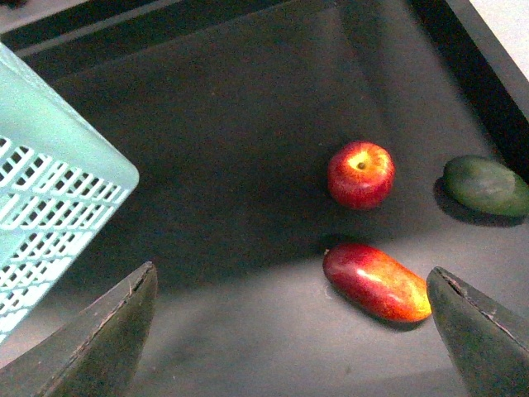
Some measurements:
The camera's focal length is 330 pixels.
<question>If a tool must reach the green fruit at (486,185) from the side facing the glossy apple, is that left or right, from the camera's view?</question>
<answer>left</answer>
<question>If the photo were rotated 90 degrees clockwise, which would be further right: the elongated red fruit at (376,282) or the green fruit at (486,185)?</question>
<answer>the green fruit</answer>
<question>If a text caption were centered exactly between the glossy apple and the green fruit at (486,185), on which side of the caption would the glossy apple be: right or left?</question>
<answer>left</answer>
